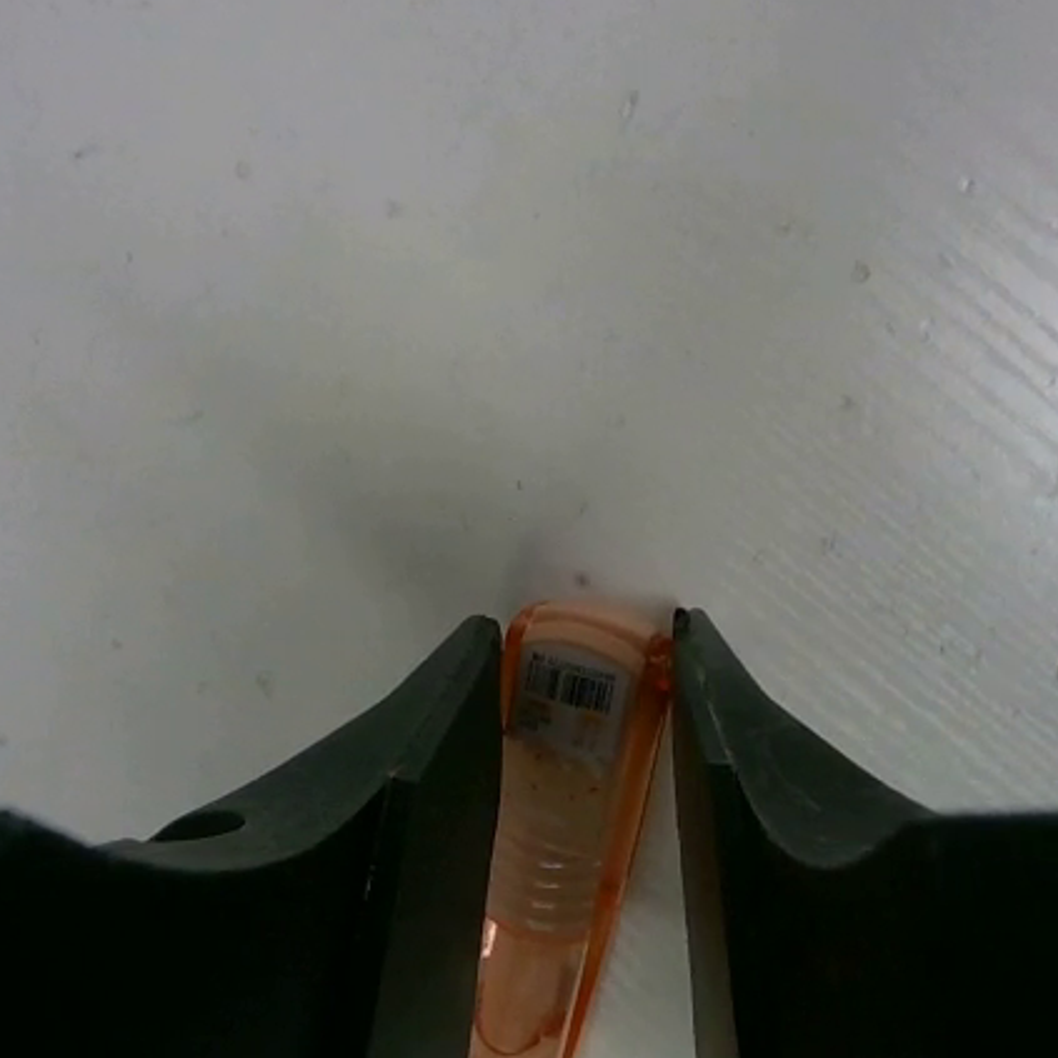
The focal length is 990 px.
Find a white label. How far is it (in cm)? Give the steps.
Pixel: (574, 694)
Edges: (518, 684), (625, 719)
Size in the image = √((625 - 518)² + (719 - 684)²) = 113 px
True size ≈ 1.6 cm
Distance = focal length · true size / size in the image = 990 · 1.6 / 113 = 14.0 cm
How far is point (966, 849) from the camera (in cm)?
3.2
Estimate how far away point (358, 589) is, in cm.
15.8
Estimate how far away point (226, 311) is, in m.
0.159
